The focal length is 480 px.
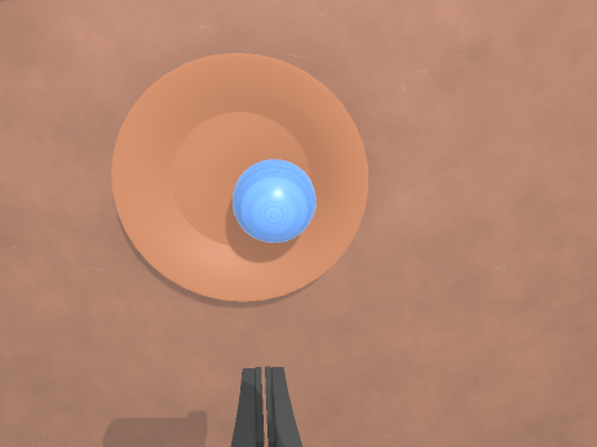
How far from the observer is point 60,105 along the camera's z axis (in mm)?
328

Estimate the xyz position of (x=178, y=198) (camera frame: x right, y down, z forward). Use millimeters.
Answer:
(-89, -19, 352)

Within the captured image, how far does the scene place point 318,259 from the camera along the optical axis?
361 mm

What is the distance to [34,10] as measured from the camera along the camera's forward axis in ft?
1.004

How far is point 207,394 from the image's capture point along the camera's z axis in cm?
42.1

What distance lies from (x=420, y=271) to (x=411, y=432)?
16.2 cm

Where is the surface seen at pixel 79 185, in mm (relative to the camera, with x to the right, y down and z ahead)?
(-164, -29, 349)

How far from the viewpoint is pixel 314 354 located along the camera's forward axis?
411 mm

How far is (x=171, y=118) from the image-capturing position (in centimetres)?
32.5

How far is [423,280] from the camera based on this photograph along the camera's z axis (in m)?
0.391

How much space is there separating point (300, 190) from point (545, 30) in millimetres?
194

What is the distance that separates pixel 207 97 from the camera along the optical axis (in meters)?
0.322
